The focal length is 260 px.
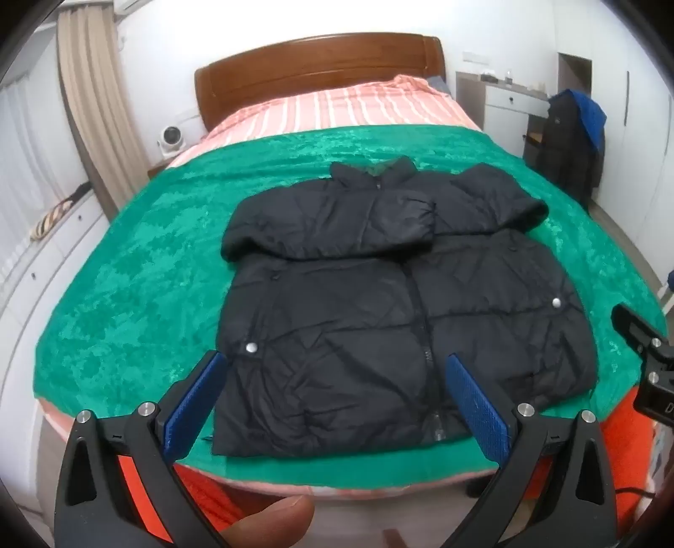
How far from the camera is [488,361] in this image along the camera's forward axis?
0.24 m

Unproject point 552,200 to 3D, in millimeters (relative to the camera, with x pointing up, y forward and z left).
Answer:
(212, 490, -572)

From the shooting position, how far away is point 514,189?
0.42 m

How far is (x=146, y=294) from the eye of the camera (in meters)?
0.42

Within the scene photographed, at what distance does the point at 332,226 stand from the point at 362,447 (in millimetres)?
316

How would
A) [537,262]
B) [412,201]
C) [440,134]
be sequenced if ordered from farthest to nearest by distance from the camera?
[440,134], [412,201], [537,262]

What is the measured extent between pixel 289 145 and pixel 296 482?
1011 millimetres

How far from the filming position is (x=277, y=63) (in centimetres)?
127.2

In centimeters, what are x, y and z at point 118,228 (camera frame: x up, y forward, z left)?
(18.5, 67.8, 77.8)

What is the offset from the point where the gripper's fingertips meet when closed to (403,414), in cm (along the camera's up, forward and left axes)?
(-9.7, 9.6, -6.6)

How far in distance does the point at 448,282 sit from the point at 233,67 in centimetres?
195.3

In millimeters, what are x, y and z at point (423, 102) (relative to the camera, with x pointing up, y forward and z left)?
(1055, 1223, -514)

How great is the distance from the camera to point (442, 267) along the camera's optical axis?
0.33m

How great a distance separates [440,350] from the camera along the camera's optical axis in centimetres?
25.5

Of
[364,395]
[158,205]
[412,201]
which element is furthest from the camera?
[158,205]

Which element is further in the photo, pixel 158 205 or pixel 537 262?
pixel 158 205

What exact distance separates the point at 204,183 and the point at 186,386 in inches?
33.33

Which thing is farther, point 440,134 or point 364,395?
point 440,134

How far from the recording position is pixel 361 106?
1.22 metres

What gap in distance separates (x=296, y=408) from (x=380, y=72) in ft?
6.23

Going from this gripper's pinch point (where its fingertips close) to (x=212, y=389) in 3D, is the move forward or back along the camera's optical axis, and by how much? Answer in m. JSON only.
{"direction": "back", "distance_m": 0.039}

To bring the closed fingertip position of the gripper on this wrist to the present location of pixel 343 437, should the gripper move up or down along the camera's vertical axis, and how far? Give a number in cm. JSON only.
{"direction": "down", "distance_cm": 12.0}

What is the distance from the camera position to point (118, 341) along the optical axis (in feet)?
1.12

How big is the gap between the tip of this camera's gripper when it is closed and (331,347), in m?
0.15

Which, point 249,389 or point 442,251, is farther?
point 442,251

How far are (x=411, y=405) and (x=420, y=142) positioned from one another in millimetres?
876

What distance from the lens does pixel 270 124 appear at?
1.21 m
